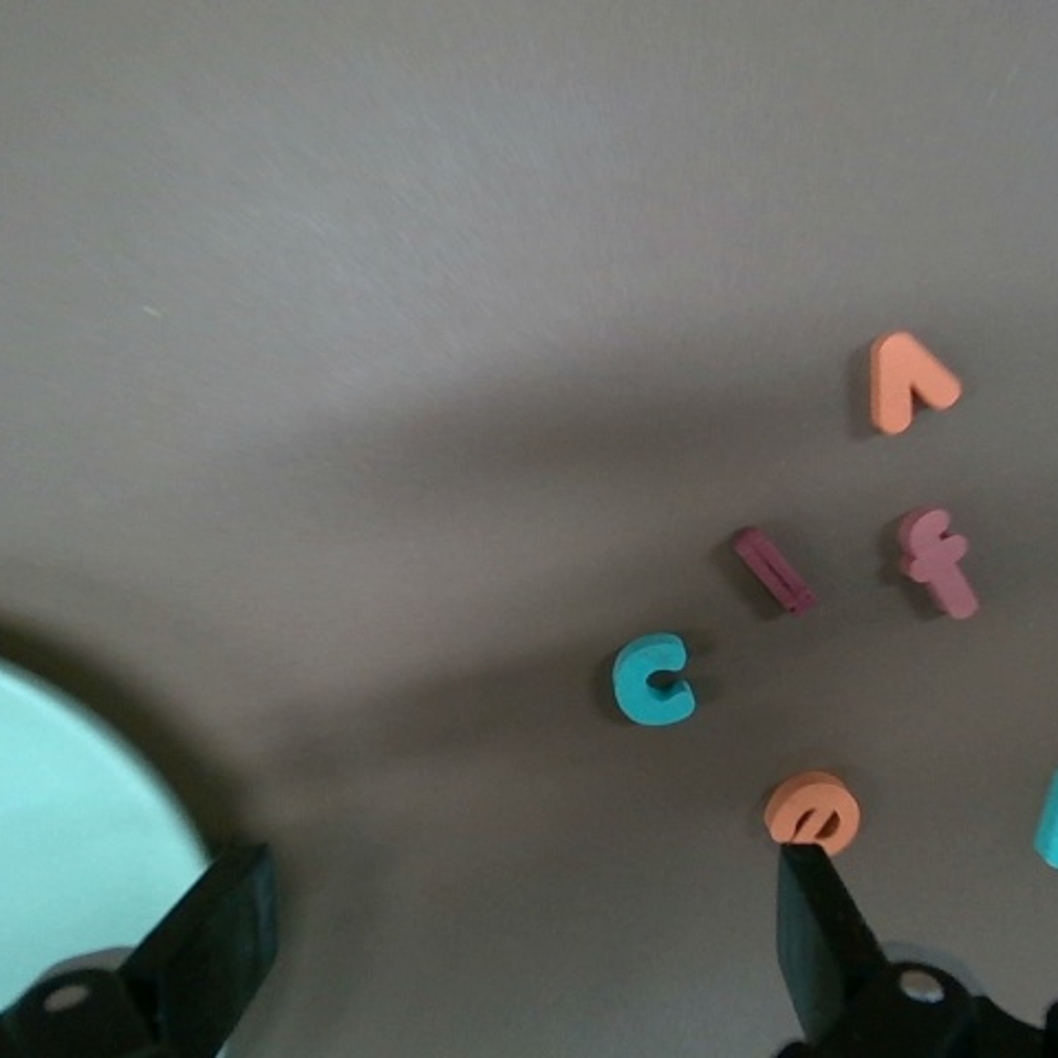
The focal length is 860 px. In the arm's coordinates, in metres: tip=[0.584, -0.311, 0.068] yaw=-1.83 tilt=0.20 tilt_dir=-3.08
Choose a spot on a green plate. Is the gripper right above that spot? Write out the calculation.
Green plate: pixel (3, 818)
Spot straight below the gripper: (527, 686)
Gap right in the image: about -0.142 m
Gap up in the image: about -0.028 m
Image right, in the arm's axes = (cos(yaw), sin(yaw)) = (cos(-1.83), sin(-1.83)) = (-0.256, -0.967)
Image up, in the arm's axes = (-sin(yaw), cos(yaw)) = (0.967, -0.256)
Move = gap right * image right + gap up * image up = -0.142 * (-0.256, -0.967) + (-0.028) * (0.967, -0.256) = (0.009, 0.144) m
Goal = tip + move = (0.584, -0.311) + (0.009, 0.144) = (0.593, -0.167) m
Length of the move = sqrt(0.009^2 + 0.144^2) = 0.144 m
Lined up (within 0.02 m)? 0.144 >= 0.02, so no
